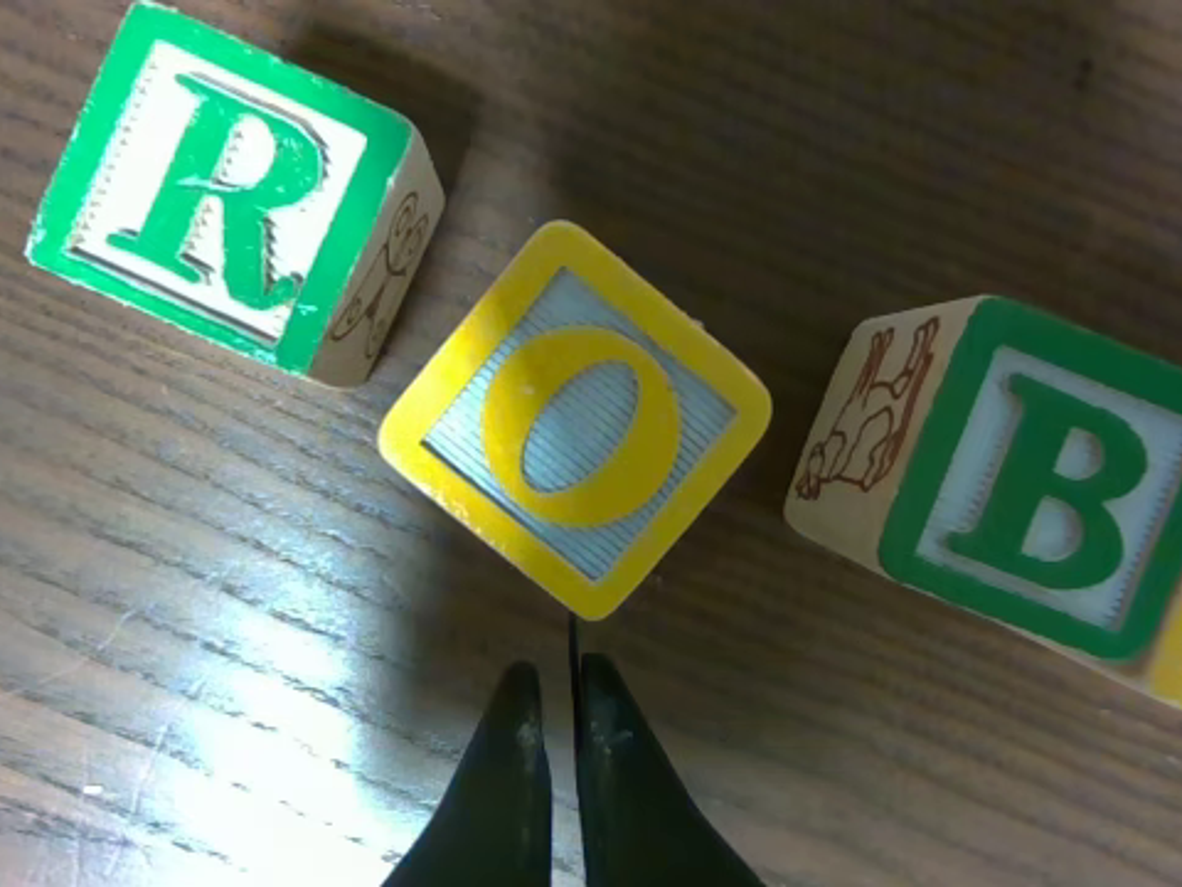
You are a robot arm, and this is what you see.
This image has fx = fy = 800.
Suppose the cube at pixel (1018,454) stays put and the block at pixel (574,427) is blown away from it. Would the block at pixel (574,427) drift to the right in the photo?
no
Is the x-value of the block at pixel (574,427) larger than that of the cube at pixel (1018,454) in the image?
no
